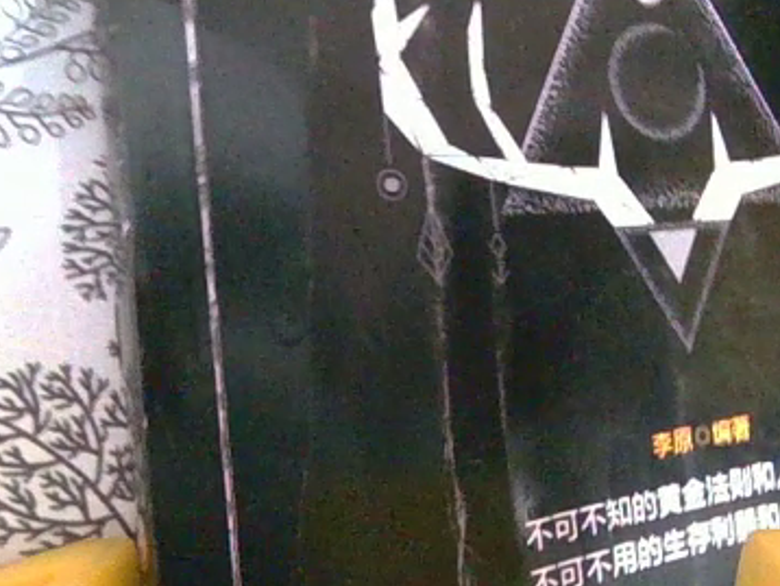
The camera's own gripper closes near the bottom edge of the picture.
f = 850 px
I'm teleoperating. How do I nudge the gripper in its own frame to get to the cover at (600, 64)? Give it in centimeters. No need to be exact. I'd say 2 cm to the right, 5 cm up and 4 cm forward.
